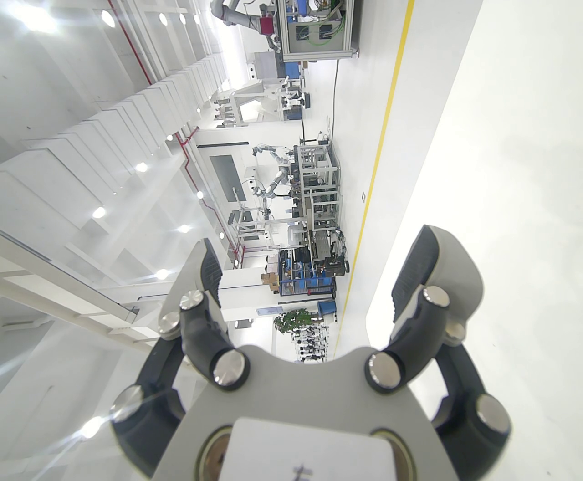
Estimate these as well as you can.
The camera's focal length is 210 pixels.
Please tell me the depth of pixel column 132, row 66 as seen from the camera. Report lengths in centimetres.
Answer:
413 cm.
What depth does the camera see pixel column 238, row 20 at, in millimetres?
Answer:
2516 mm.
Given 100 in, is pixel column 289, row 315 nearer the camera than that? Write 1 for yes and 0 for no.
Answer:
0
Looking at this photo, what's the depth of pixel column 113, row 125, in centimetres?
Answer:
308 cm.
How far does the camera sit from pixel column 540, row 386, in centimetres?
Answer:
20 cm.
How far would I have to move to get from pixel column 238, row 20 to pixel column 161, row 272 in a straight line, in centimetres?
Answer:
530 cm.
